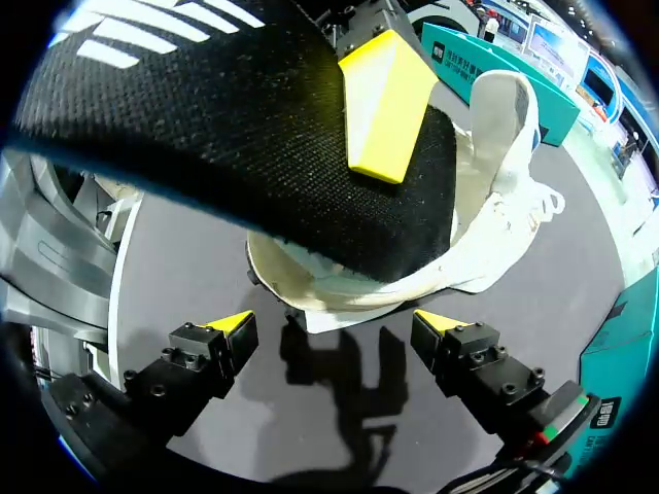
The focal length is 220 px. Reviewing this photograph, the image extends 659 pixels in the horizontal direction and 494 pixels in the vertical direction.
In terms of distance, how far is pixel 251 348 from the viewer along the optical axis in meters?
0.095

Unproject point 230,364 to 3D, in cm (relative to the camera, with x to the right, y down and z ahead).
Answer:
(-4.3, 5.3, 7.1)

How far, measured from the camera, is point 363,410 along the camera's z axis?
0.132m

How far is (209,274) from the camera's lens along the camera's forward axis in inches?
7.60

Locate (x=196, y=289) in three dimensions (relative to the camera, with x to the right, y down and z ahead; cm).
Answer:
(-14.1, 5.4, 18.6)

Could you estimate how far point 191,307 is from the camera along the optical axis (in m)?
0.177

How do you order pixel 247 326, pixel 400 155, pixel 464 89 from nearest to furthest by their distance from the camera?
pixel 400 155 → pixel 247 326 → pixel 464 89

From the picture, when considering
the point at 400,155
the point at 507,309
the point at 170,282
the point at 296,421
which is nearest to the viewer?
the point at 400,155

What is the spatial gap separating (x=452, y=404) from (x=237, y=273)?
9.22 inches

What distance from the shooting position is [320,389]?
14.3cm

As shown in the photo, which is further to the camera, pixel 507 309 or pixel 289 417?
pixel 507 309

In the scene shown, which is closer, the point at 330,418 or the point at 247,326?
the point at 247,326

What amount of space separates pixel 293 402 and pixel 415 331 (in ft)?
0.399

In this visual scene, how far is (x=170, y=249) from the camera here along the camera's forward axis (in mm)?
209

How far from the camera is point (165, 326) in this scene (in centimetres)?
16.7

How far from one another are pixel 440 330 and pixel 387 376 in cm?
10.1

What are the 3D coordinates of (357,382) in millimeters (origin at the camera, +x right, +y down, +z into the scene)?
(19, 116, 144)

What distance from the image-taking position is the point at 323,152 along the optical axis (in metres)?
0.045

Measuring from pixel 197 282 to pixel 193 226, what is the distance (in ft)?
0.237

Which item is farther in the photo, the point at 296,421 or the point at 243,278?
the point at 243,278

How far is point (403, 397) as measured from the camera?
135mm

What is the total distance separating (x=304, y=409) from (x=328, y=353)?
5.5 cm

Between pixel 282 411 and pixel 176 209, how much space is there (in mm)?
269
